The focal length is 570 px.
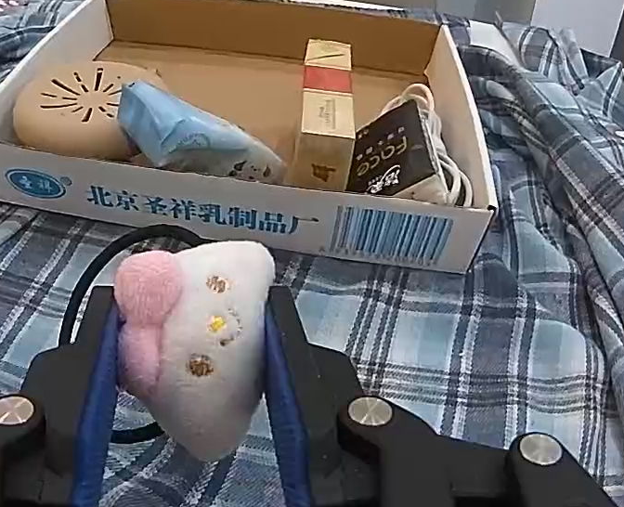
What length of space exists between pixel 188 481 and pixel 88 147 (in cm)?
15.0

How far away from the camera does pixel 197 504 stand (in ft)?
0.553

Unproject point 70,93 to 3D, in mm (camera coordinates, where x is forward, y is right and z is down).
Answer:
(259, -120, -79)

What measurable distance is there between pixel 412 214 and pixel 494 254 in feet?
0.189

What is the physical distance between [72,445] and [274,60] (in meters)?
0.337

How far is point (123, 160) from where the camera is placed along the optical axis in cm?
24.7

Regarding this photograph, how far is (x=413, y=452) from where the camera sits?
3.11 inches

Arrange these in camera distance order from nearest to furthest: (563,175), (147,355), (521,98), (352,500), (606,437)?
(352,500) < (147,355) < (606,437) < (563,175) < (521,98)

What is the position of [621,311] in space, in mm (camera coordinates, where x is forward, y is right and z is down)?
(232, 142, 31)

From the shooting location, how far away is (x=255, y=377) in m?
0.112

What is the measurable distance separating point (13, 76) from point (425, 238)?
222mm

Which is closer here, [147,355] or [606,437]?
[147,355]

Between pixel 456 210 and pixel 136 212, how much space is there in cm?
13.7

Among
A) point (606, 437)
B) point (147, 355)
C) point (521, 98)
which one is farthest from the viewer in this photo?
point (521, 98)

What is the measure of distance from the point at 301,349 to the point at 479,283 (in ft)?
0.529

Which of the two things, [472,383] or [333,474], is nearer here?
[333,474]

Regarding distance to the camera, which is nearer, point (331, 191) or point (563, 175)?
point (331, 191)

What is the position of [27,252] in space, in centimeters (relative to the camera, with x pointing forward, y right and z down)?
(23.5, -12.7, 0.2)

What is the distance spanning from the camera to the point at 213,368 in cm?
10.8

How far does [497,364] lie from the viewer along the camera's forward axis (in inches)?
8.86

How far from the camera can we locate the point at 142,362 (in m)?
0.107

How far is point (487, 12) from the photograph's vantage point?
148.0 centimetres

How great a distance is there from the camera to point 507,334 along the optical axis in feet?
0.761
